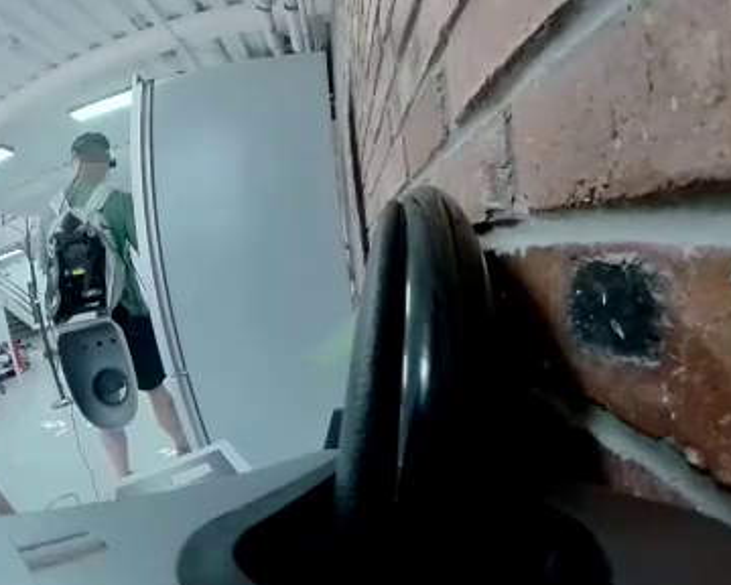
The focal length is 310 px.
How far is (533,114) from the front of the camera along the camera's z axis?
0.082 metres

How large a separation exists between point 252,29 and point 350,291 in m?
2.322

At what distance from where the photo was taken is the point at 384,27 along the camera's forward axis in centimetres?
26.5

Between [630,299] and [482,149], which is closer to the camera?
[630,299]

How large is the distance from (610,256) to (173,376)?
949 mm

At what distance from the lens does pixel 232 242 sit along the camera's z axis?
0.740m

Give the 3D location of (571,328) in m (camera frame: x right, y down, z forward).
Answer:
(0.059, 0.010, 0.077)

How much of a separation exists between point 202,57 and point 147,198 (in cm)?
242.5

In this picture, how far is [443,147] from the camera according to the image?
6.68 inches

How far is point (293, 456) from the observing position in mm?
826

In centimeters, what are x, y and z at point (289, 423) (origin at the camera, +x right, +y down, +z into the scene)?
(-21.4, 35.9, 81.0)

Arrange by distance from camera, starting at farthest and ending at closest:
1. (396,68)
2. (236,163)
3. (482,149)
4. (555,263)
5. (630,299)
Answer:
(236,163) → (396,68) → (482,149) → (555,263) → (630,299)

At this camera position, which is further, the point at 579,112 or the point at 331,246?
the point at 331,246

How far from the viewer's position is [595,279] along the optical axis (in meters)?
0.066

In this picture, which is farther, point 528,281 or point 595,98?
point 528,281

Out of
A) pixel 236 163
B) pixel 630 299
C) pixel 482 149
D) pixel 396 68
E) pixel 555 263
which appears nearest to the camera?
pixel 630 299

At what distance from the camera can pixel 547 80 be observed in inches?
2.78

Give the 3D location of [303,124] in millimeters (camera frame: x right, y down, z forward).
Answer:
(-160, -415, 714)

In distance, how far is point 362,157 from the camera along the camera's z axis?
0.651 metres

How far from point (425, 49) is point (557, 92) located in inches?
5.64

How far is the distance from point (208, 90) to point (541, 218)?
0.905m

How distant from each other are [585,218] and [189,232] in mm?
840

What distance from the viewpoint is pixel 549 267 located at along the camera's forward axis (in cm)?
8.5
